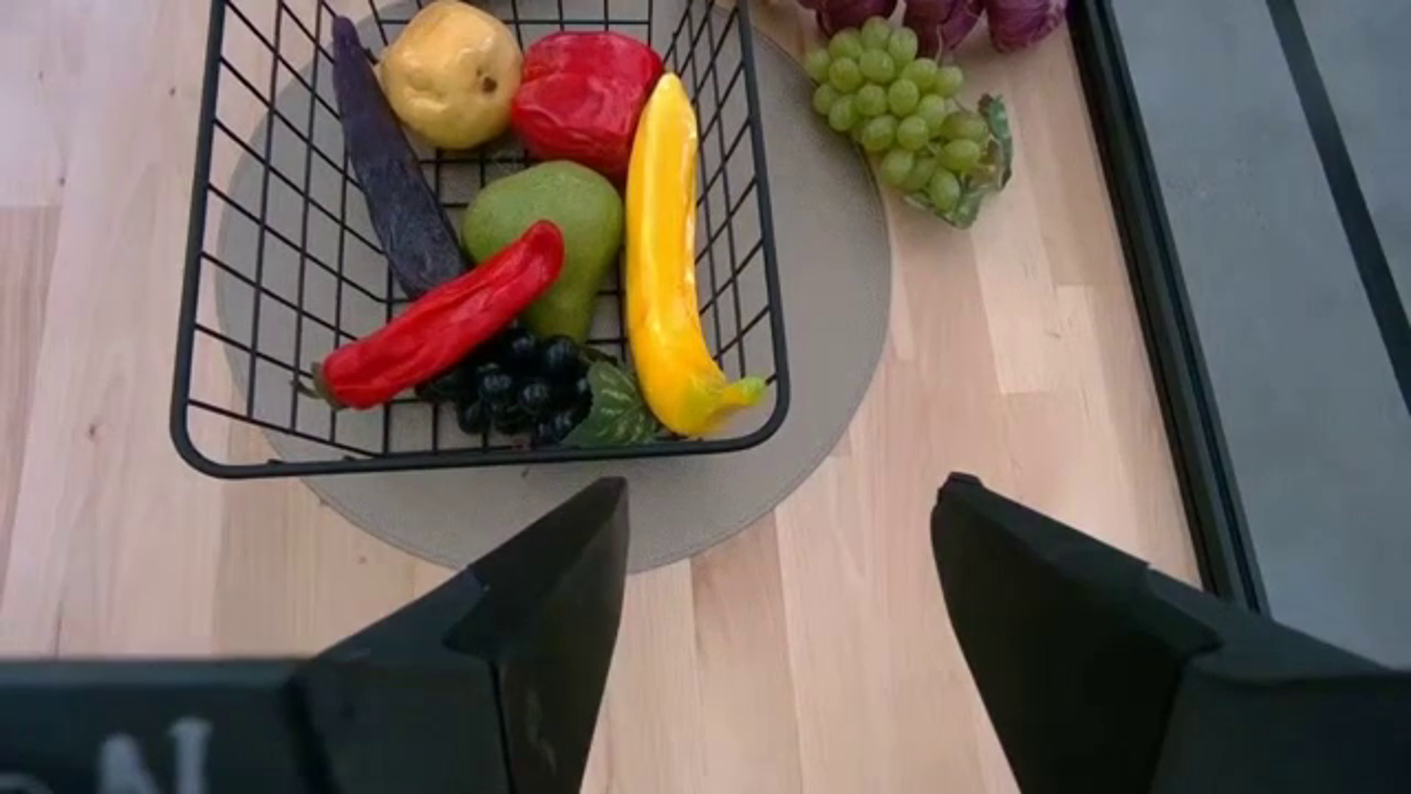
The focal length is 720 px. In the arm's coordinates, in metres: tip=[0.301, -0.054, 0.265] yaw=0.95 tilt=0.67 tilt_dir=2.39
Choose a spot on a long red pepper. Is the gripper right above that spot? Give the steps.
Long red pepper: pixel (444, 320)
Going straight down, the gripper lands at: (667, 588)
Offset right in the picture ~ -0.106 m
Offset up in the picture ~ 0.111 m
Picture right, in the arm's axes = (cos(yaw), sin(yaw)) = (cos(0.95), sin(0.95)) = (0.582, 0.813)
Picture up, in the arm's axes = (-sin(yaw), cos(yaw)) = (-0.813, 0.582)
Move = offset right * picture right + offset up * picture up = -0.106 * (0.582, 0.813) + 0.111 * (-0.813, 0.582) = (-0.152, -0.022) m
Goal = tip + move = (0.301, -0.054) + (-0.152, -0.022) = (0.149, -0.076) m
Distance to move = sqrt((-0.152)**2 + (-0.022)**2) = 0.154 m
Lined up (within 0.02 m)? 0.154 >= 0.02, so no
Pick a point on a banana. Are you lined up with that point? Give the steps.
Banana: pixel (662, 243)
Going straight down, the gripper lands at: (667, 588)
Offset right in the picture ~ -0.011 m
Offset up in the picture ~ 0.154 m
Picture right, in the arm's axes = (cos(yaw), sin(yaw)) = (cos(0.95), sin(0.95)) = (0.582, 0.813)
Picture up, in the arm's axes = (-sin(yaw), cos(yaw)) = (-0.813, 0.582)
Move = offset right * picture right + offset up * picture up = -0.011 * (0.582, 0.813) + 0.154 * (-0.813, 0.582) = (-0.132, 0.081) m
Goal = tip + move = (0.301, -0.054) + (-0.132, 0.081) = (0.169, 0.027) m
Distance to move = sqrt((-0.132)**2 + 0.081**2) = 0.155 m
Lined up (within 0.02 m)? 0.155 >= 0.02, so no
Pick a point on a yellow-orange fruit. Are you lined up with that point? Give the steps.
Yellow-orange fruit: pixel (446, 71)
Going straight down, the gripper lands at: (667, 588)
Offset right in the picture ~ -0.123 m
Offset up in the picture ~ 0.249 m
Picture right, in the arm's axes = (cos(yaw), sin(yaw)) = (cos(0.95), sin(0.95)) = (0.582, 0.813)
Picture up, in the arm's axes = (-sin(yaw), cos(yaw)) = (-0.813, 0.582)
Move = offset right * picture right + offset up * picture up = -0.123 * (0.582, 0.813) + 0.249 * (-0.813, 0.582) = (-0.274, 0.045) m
Goal = tip + move = (0.301, -0.054) + (-0.274, 0.045) = (0.027, -0.009) m
Distance to move = sqrt((-0.274)**2 + 0.045**2) = 0.278 m
Lined up (within 0.02 m)? 0.278 >= 0.02, so no
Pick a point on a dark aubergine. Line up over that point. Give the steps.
Dark aubergine: pixel (386, 153)
Going straight down, the gripper lands at: (667, 588)
Offset right in the picture ~ -0.148 m
Offset up in the picture ~ 0.204 m
Picture right, in the arm's axes = (cos(yaw), sin(yaw)) = (cos(0.95), sin(0.95)) = (0.582, 0.813)
Picture up, in the arm's axes = (-sin(yaw), cos(yaw)) = (-0.813, 0.582)
Move = offset right * picture right + offset up * picture up = -0.148 * (0.582, 0.813) + 0.204 * (-0.813, 0.582) = (-0.252, -0.002) m
Goal = tip + move = (0.301, -0.054) + (-0.252, -0.002) = (0.049, -0.056) m
Distance to move = sqrt((-0.252)**2 + (-0.002)**2) = 0.252 m
Lined up before the move (within 0.02 m)? 0.252 >= 0.02, so no
